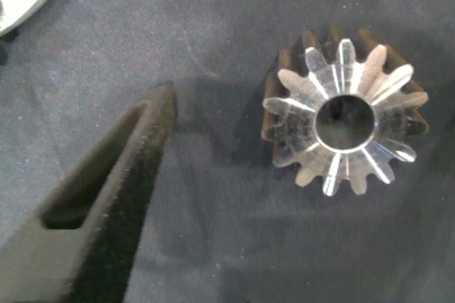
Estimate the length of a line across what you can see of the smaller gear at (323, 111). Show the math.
True size ≈ 3.9 cm
Edges: (265, 108), (419, 116)
Size in pixels = √((419 - 265)² + (116 - 108)²) = 154 px
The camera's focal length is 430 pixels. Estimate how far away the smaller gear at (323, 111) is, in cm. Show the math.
Distance = focal length × true size / size in pixels = 430 × 3.9 / 154 = 10.9 cm
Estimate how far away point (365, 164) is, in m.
0.111
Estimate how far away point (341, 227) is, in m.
0.146
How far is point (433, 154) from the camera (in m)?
0.136
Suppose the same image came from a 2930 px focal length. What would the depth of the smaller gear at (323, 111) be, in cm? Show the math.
Distance = focal length × true size / size in pixels = 2930 × 3.9 / 154 = 74.2 cm
